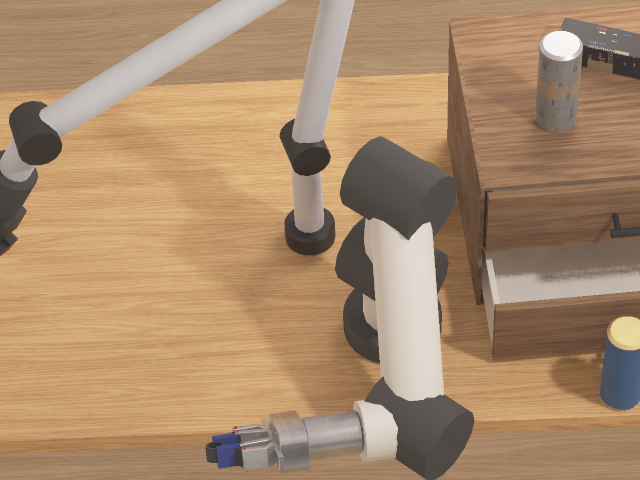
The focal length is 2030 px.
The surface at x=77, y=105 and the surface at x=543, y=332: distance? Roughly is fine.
0.7 m

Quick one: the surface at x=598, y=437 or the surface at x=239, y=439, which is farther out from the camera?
the surface at x=598, y=437

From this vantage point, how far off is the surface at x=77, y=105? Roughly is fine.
2.4 m

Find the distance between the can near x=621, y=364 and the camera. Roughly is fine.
2.5 m

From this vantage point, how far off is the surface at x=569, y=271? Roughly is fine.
2.7 m

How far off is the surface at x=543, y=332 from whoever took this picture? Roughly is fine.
2.6 m

